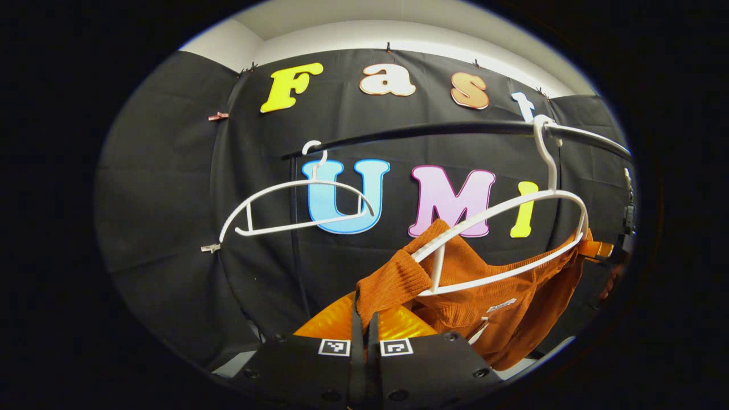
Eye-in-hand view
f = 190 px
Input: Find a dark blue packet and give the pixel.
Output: not in this picture
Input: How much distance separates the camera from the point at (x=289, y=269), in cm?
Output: 75.9cm
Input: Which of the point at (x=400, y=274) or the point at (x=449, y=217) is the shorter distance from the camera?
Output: the point at (x=400, y=274)
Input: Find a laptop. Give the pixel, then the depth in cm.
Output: not in frame
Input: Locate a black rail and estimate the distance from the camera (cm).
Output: (x=444, y=130), 18.6cm
